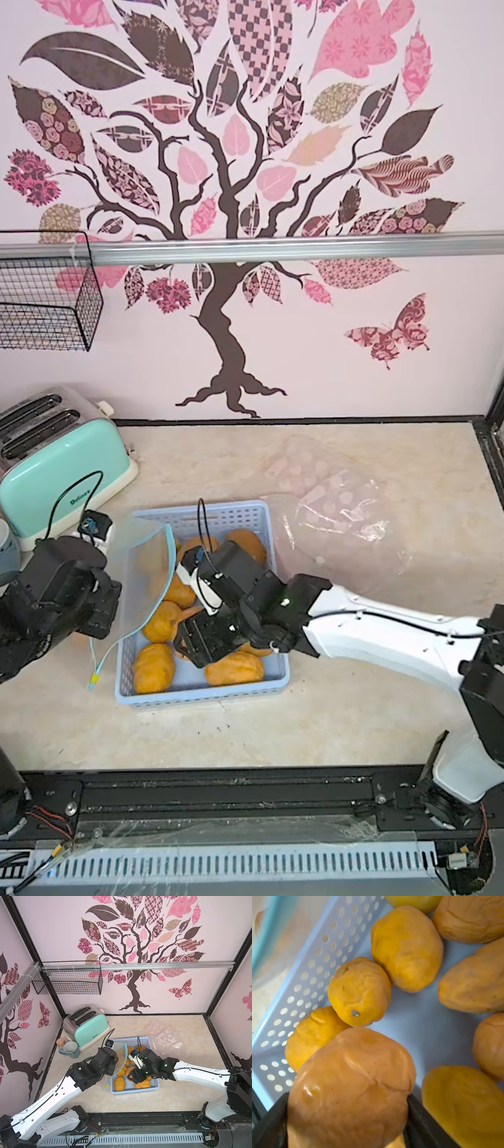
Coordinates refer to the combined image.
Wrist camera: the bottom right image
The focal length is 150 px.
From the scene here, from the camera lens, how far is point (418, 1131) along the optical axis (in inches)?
3.38

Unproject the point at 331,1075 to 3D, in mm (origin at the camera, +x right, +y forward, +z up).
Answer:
(-23, 73, -24)

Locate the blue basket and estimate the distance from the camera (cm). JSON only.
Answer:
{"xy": [314, 960], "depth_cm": 15.1}

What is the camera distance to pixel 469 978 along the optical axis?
13.8cm

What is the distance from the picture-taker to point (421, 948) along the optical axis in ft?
0.478

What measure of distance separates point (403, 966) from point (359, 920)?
0.275ft

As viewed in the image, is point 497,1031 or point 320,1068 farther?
point 497,1031

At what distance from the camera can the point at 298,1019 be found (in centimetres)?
18.2

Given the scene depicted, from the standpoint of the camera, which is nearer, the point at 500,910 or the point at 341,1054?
the point at 341,1054

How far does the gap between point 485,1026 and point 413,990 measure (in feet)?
0.208

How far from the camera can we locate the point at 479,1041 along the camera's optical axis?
0.149m

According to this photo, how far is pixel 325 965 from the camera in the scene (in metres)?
0.170

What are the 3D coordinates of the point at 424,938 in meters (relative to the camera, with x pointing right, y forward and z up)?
(0.041, 0.147, 0.071)

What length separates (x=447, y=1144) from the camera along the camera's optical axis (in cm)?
6.9

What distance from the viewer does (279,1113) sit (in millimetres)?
69

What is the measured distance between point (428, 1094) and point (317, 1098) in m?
0.109

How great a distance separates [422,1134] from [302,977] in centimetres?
15.6
